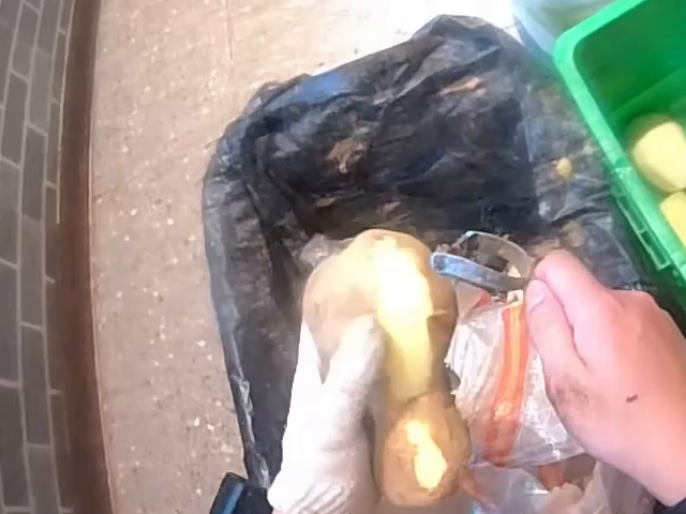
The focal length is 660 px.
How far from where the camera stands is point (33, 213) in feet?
3.473

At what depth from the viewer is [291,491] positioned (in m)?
0.333

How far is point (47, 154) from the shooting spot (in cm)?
113.4

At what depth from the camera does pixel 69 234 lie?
113.8cm

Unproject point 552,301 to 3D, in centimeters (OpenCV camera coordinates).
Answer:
(9.8, 2.1, 29.9)

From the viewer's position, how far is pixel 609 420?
0.842 ft

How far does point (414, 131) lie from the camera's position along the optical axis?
2.201ft

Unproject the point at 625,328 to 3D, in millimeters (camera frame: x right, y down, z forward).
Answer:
(124, 31, 270)

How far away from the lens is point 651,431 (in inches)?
9.76

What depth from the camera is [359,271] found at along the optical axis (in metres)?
0.332

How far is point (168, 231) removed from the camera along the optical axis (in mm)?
1098
